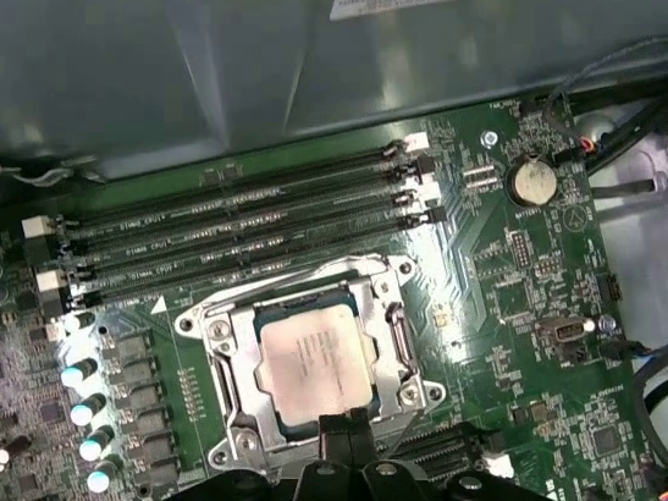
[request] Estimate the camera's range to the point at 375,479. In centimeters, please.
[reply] About 10.8 cm.
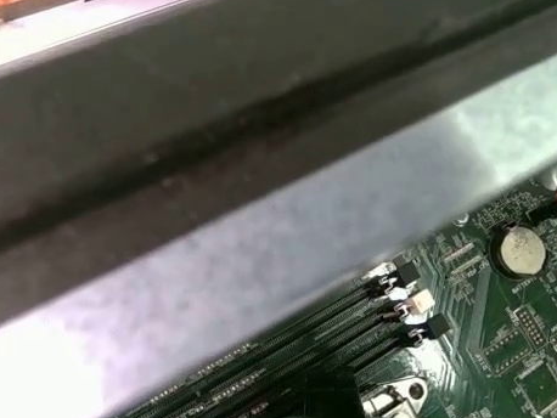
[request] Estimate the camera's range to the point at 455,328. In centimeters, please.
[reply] About 18.1 cm.
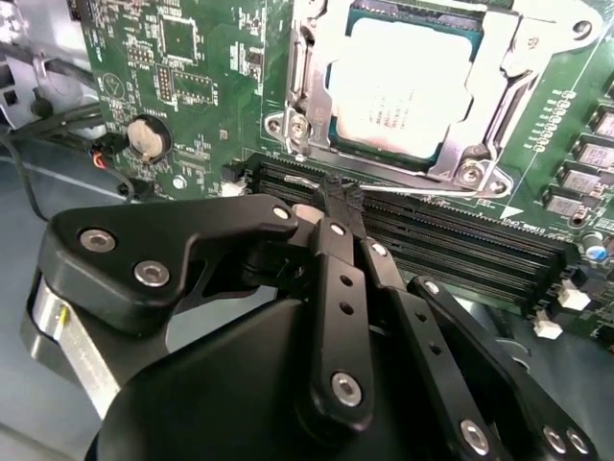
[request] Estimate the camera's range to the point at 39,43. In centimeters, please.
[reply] About 19.9 cm.
